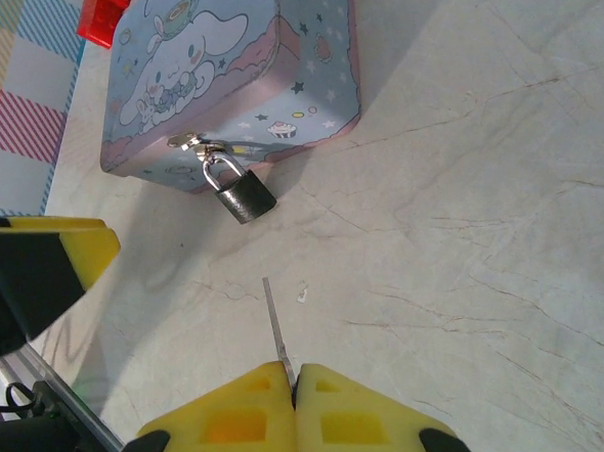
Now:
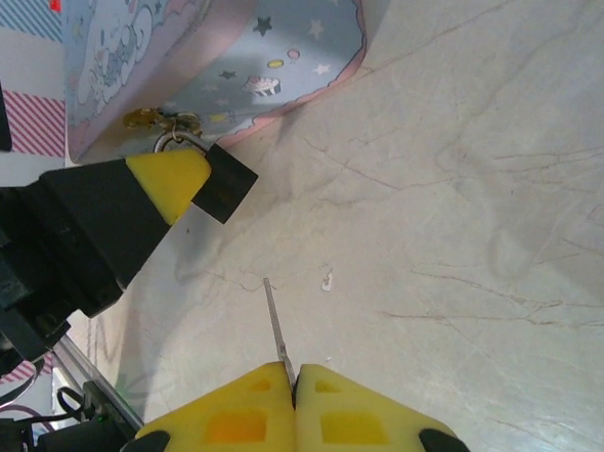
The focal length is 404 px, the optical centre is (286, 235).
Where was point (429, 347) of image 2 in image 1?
[374, 347]
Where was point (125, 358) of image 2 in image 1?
[90, 358]
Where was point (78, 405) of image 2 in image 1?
[28, 401]
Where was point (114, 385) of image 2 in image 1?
[71, 383]
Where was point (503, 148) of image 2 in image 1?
[438, 212]
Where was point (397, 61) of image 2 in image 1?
[376, 143]
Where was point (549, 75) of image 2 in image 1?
[469, 171]
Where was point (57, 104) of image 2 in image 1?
[56, 114]
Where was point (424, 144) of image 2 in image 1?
[387, 202]
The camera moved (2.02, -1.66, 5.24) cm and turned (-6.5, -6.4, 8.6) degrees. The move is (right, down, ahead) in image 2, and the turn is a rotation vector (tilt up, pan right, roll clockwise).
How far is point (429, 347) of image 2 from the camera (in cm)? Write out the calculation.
In image 1: (374, 347)
Lens distortion: small
Without the rotation = (374, 347) rotated by (6.5, 6.4, -8.6) degrees = (433, 284)
Disparity in y = 284 - 347 = -63 px
Pixels from centre = 284 - 235 = 49 px
Depth = (focal length · move down - pixels from centre · move ahead) / disparity = (404 · (-1.66) - 49 · 5.24) / (-63) = (-670.64 - 256.76) / (-63) = -927.4 / (-63) = 14.7 cm
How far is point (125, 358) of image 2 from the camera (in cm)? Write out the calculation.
In image 1: (90, 358)
Lens distortion: small
Without the rotation = (90, 358) rotated by (6.5, 6.4, -8.6) degrees = (163, 328)
Disparity in x = 163 - 125 = 38 px
Pixels from centre = 163 - 286 = -123 px
Depth = (focal length · move right - pixels from centre · move ahead) / disparity = (404 · 2.02 - (-123) · 5.24) / 38 = (816.08 - (-644.52)) / 38 = 1460.6 / 38 = 38.4 cm
